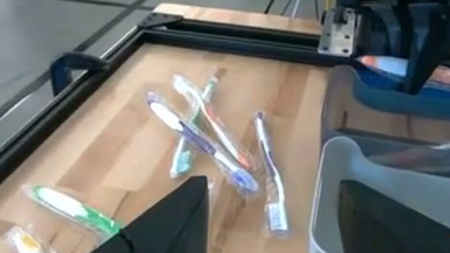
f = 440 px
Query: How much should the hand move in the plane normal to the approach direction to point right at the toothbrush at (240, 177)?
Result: Shift 0.5 cm to the left and 15.4 cm down.
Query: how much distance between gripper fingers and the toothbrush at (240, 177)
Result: I estimate 34.4 cm.
